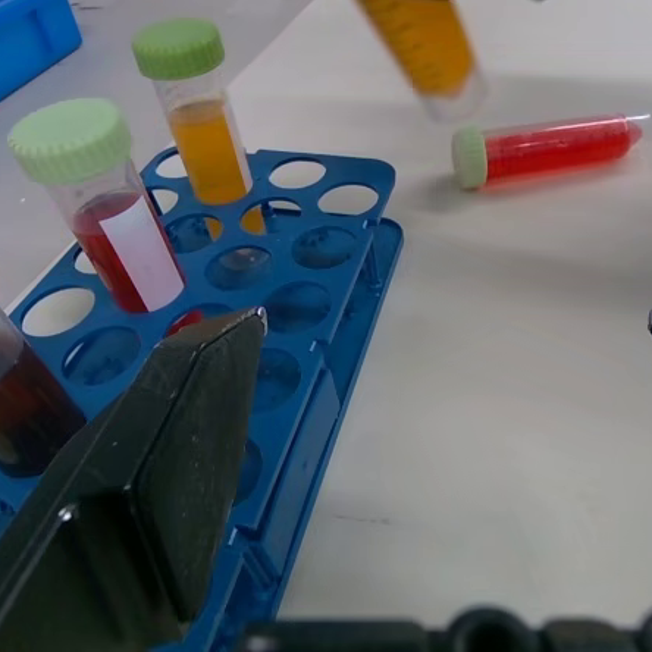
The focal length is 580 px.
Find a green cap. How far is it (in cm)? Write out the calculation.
Location: (179, 49)
Endpoints: (135, 59), (220, 38)
Span in pixels = √((220 − 135)² + (59 − 38)²) = 88 px
Actual span ≈ 3.4 cm
Distance from the camera = focal length × actual span ÷ span in pixels = 580 × 3.4 ÷ 88 = 22.4 cm
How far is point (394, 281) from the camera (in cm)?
29.1
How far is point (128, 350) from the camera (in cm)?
21.8
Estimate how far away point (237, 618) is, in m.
0.171
